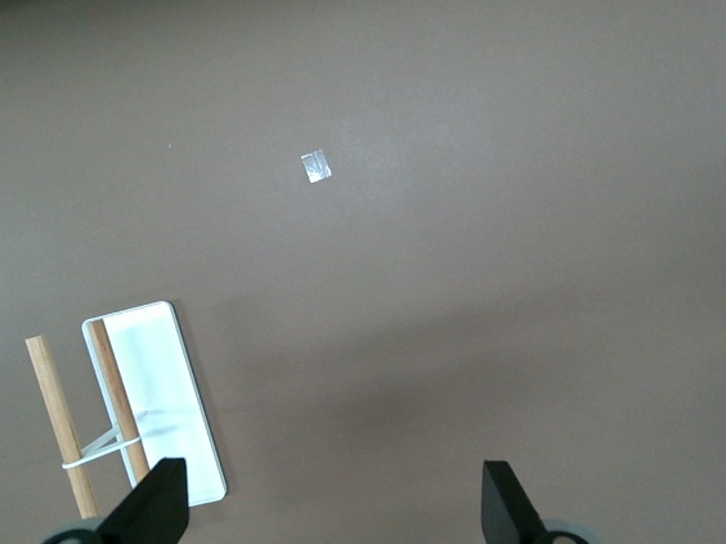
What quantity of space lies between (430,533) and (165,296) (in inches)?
16.01

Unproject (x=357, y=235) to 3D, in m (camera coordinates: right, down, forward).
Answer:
(-0.006, -0.039, 0.543)

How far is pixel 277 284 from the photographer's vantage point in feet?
1.813

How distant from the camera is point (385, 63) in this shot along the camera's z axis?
527 millimetres

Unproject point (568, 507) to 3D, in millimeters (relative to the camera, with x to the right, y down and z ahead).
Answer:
(233, 268, 555)

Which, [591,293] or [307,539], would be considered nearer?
[591,293]

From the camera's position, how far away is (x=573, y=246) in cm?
53.2

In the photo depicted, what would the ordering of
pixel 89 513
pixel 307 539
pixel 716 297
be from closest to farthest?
pixel 89 513 < pixel 716 297 < pixel 307 539

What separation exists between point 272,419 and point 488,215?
0.332m

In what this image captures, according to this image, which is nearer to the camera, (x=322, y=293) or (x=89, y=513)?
(x=89, y=513)

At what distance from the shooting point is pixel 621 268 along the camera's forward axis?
0.531 metres

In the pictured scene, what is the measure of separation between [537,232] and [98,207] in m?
0.483

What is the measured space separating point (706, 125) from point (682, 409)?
12.06 inches

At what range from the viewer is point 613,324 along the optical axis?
0.536 m

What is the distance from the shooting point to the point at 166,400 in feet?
1.855

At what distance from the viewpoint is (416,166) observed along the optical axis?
1.752 ft

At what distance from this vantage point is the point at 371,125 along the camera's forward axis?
0.533 metres

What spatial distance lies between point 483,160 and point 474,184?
27 mm

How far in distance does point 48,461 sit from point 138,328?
0.662ft

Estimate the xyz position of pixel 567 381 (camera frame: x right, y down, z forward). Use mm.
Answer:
(225, 121, 544)

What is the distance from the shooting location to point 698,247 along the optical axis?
0.525m

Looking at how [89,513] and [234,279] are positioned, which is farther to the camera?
[234,279]

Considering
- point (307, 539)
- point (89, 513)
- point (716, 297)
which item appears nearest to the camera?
point (89, 513)
